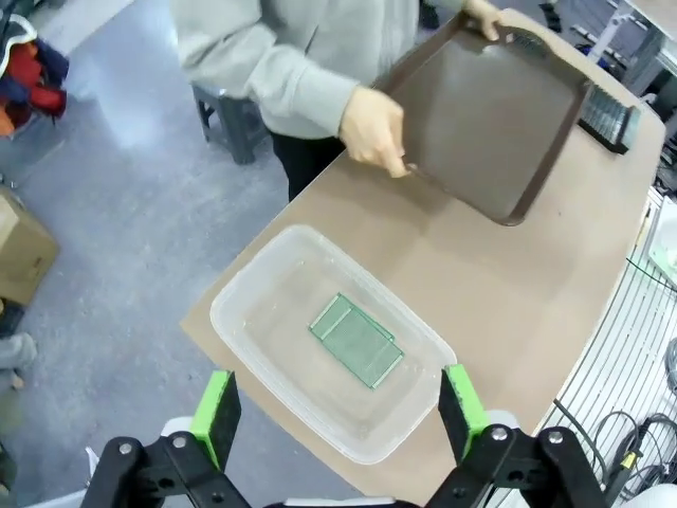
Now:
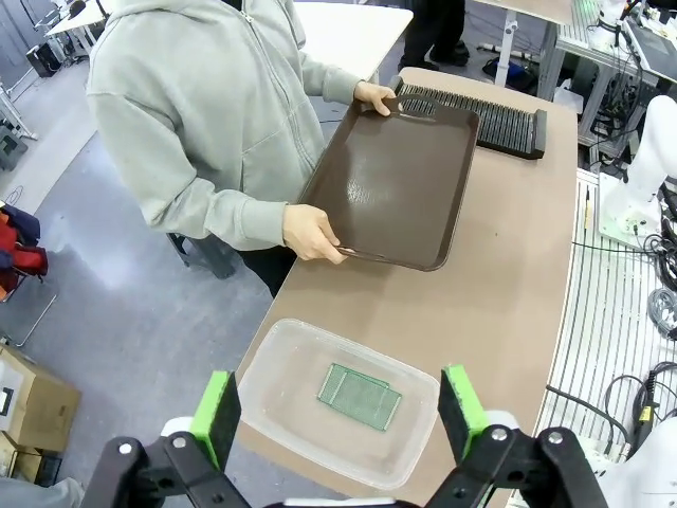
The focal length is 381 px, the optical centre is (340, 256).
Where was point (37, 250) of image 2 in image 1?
[58, 91]
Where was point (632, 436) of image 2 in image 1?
[608, 477]
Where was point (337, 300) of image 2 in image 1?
[366, 222]
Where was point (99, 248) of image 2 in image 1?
[122, 103]
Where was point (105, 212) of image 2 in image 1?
[138, 69]
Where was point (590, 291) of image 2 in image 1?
[621, 312]
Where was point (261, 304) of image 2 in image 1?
[274, 203]
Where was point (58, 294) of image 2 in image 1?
[67, 140]
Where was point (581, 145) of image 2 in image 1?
hidden
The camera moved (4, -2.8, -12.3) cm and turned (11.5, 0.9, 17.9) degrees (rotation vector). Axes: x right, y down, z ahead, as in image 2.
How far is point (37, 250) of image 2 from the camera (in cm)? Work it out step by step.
In image 1: (58, 91)
Lens distortion: too large to triangulate
Depth by eye ≈ 182.4 cm
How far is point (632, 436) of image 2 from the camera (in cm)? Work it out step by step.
In image 1: (608, 477)
Lens distortion: too large to triangulate
Depth by eye ≈ 65.2 cm
